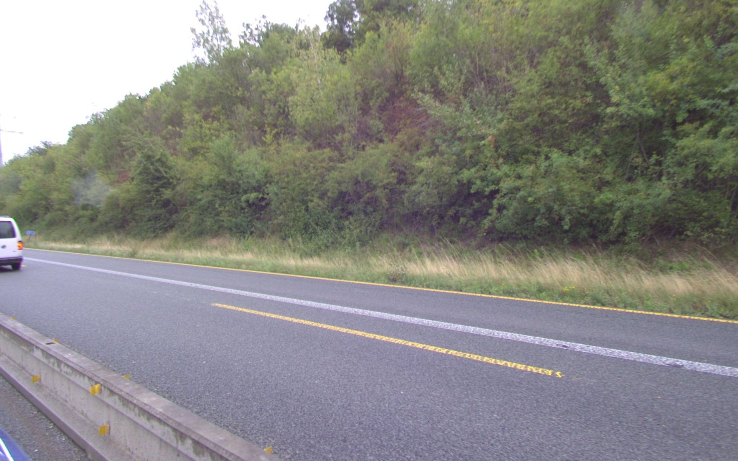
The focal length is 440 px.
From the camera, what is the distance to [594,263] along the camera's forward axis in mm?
10129

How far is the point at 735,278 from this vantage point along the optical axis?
8.04 metres

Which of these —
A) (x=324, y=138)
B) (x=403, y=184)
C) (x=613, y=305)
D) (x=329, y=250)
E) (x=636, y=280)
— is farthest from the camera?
(x=324, y=138)

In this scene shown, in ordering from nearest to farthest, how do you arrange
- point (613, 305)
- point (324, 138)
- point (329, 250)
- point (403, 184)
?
point (613, 305)
point (329, 250)
point (403, 184)
point (324, 138)

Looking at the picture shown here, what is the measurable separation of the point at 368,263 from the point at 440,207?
276 centimetres

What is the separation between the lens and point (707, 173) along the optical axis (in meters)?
9.75

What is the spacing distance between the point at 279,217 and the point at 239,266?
4243mm

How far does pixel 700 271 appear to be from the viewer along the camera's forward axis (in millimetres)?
9477

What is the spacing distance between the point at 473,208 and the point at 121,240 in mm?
24244

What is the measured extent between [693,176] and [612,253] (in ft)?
7.94

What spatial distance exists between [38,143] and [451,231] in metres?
74.0

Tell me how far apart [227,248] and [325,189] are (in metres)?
6.01

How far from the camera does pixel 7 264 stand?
12034 mm

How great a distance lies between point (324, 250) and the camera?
1575 cm

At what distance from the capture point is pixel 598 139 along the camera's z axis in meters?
13.9

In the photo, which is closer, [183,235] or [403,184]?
[403,184]

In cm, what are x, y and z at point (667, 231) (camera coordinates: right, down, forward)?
(709, 2, 1091)

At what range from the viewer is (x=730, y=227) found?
31.3 ft

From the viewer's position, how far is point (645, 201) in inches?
392

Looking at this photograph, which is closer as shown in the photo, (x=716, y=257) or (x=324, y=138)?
(x=716, y=257)

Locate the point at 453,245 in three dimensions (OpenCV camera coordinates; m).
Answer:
(2.56, 0.43, 13.59)

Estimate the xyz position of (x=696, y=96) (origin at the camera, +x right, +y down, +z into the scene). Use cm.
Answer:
(773, -308, 1075)

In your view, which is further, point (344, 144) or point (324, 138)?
point (324, 138)
